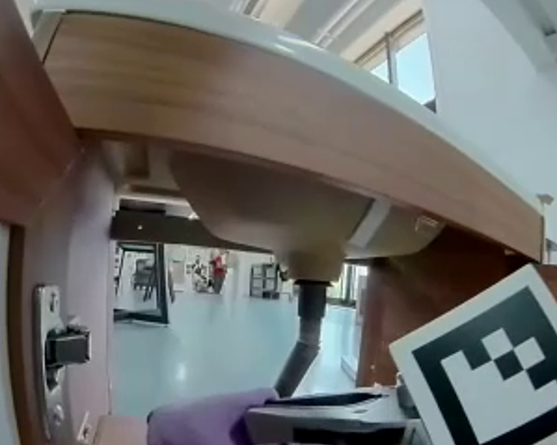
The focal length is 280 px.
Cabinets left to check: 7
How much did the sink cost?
I can't tell the sink's price from a photo.
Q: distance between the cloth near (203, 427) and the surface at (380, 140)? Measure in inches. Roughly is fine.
9 inches
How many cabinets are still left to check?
7 cabinets
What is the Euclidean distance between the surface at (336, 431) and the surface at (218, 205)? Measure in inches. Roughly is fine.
10 inches
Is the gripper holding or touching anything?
It appears to be at a piece of purple cloth, though it isn't clear whether the gripper has hold of it.
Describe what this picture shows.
It is a view from beneath a sink in an open wooden cabinet, with a drain pipe, a purple cloth, part of a gripper and a black-and-white square marker in front, and a bright room with a pale floor behind.
